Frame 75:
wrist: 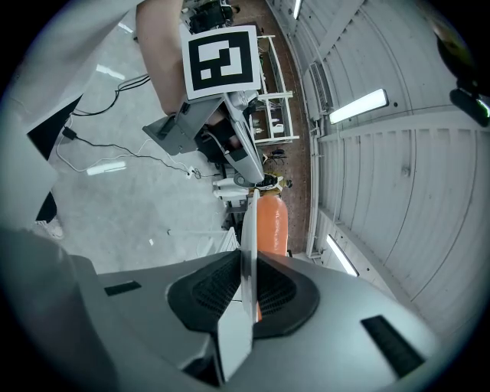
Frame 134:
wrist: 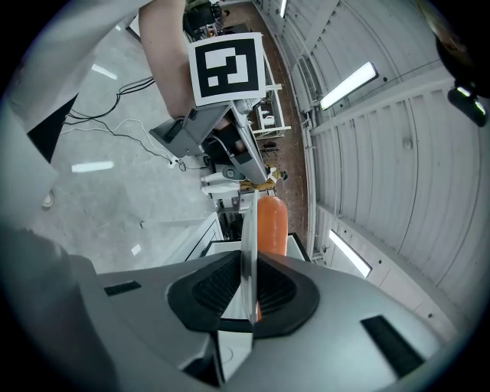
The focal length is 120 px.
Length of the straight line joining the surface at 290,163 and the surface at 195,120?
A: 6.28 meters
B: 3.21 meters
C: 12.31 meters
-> B
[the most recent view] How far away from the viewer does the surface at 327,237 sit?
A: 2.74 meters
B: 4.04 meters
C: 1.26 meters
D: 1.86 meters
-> A
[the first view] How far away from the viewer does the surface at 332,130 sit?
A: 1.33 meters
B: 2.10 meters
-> B
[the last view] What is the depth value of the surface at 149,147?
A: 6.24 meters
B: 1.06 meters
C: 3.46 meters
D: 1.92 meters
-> B
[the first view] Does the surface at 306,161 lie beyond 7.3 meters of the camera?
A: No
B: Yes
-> A
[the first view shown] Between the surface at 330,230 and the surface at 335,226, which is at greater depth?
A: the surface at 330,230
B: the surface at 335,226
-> A
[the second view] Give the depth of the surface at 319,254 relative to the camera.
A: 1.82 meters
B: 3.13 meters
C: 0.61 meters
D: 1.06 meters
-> B
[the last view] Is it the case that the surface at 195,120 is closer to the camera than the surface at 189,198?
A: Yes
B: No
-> A
